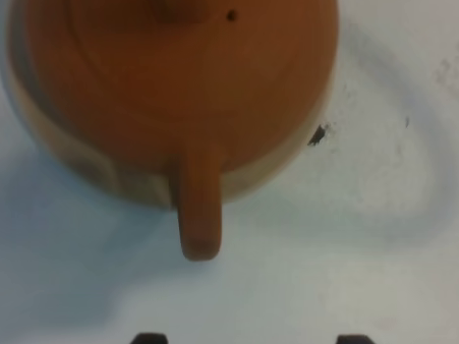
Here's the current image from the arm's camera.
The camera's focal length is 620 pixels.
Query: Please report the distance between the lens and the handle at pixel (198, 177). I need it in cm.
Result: 16.1 cm.
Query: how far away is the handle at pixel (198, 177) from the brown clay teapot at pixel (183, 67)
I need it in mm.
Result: 28 mm.
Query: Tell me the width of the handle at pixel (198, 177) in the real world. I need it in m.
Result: 0.012 m.
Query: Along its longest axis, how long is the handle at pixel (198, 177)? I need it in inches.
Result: 1.3 in.
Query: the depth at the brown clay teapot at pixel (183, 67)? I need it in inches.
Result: 6.0 in.
